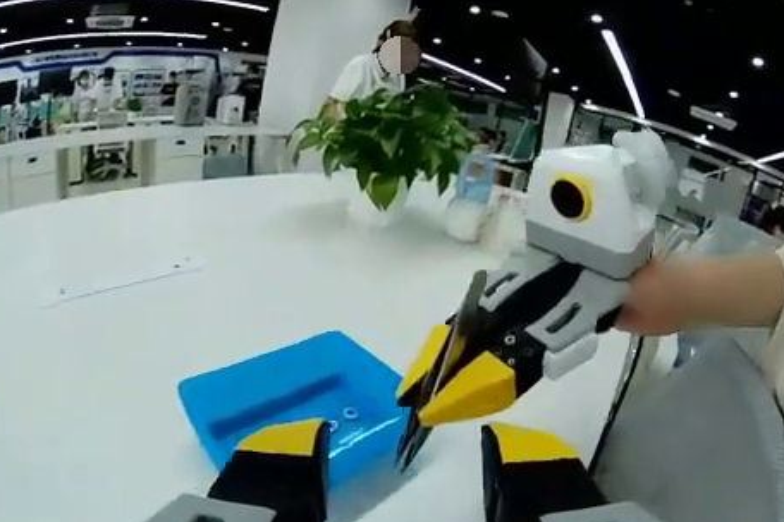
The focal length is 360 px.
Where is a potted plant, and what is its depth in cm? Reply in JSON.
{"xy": [396, 138], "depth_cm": 66.9}
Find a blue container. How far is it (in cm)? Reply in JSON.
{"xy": [324, 376], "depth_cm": 32.8}
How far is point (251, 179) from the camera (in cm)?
106.4
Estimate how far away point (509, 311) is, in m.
0.20
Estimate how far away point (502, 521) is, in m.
0.07
